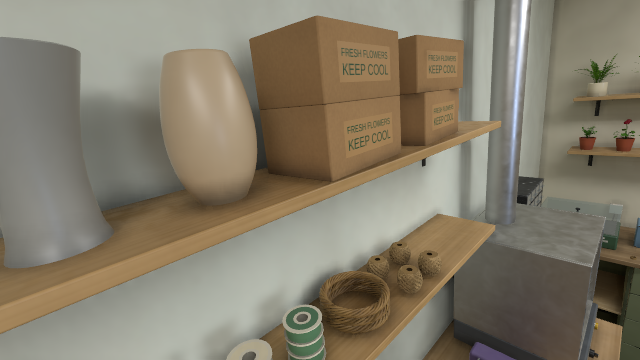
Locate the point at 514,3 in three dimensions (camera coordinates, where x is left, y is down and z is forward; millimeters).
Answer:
(-713, -647, 1104)

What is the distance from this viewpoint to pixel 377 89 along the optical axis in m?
0.548

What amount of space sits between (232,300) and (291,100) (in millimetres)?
424

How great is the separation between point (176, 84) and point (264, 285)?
1.557 ft

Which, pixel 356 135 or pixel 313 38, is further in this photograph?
pixel 356 135

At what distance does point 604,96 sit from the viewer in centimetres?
203.1

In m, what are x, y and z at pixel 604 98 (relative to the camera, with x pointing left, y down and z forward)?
(-1.914, -0.548, 2.025)

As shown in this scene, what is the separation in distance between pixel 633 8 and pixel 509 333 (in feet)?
7.559

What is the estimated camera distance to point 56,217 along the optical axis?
298 millimetres

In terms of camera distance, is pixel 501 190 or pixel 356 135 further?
pixel 501 190

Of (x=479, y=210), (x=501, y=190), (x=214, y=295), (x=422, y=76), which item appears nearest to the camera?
(x=214, y=295)

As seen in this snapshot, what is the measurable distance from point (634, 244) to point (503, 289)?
1570 millimetres

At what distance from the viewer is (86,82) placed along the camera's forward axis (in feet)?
1.374

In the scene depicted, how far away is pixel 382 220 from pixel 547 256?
24.33 inches

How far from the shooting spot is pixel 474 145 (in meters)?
1.466

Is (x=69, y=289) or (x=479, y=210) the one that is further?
(x=479, y=210)

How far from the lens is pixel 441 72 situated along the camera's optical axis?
728mm

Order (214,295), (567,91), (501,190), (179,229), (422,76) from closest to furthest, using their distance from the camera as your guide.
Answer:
(179,229) < (214,295) < (422,76) < (501,190) < (567,91)

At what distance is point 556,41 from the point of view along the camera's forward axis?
229.3 cm

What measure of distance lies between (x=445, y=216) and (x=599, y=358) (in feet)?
2.887

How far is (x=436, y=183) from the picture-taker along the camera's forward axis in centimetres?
122.4

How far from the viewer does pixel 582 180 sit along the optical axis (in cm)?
238.7

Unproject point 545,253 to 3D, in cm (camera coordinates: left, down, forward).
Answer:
(-80.6, 26.3, 107.6)
